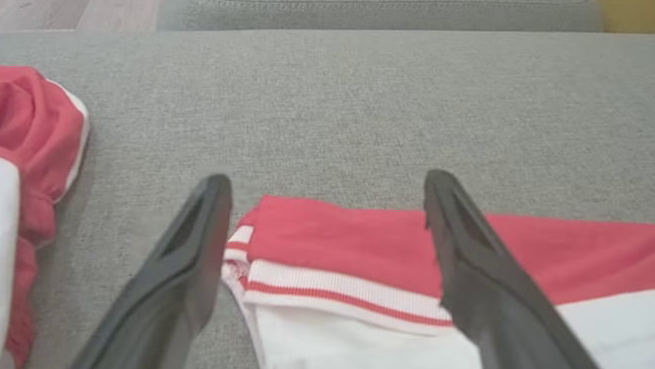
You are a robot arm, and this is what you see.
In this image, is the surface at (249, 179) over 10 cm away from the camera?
Yes.
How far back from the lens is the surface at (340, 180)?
23.7 cm.
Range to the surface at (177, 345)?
7.8 cm.
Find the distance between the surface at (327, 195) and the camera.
22.9 cm.
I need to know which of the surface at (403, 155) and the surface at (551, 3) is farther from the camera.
The surface at (551, 3).
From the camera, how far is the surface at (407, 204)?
22.7 cm.
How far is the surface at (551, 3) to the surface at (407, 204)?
49.2 cm.
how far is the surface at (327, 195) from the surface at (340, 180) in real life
1.2 cm.
